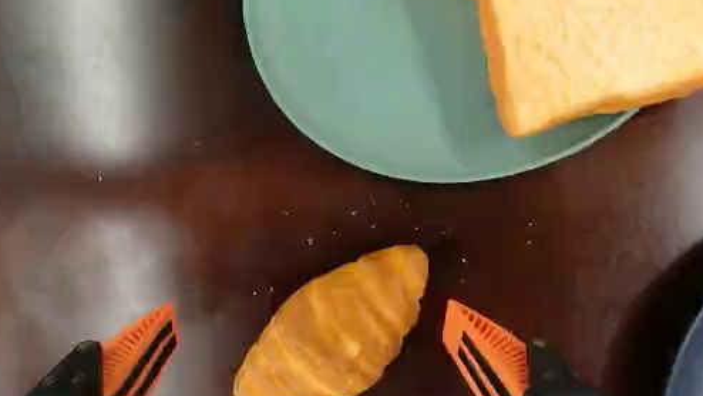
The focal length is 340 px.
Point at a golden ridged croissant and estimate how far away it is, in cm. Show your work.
Position in the image: (328, 345)
Edges: (291, 297), (384, 367)
Apparent size = √((384 - 291)² + (367 - 297)²) = 116 px
True size ≈ 6.4 cm
Distance = focal length · true size / apparent size = 340 · 6.4 / 116 = 18.8 cm
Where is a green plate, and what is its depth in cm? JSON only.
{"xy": [369, 53], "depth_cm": 21.3}
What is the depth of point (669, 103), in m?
0.179
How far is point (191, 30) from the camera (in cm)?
25.2
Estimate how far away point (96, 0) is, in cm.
27.3
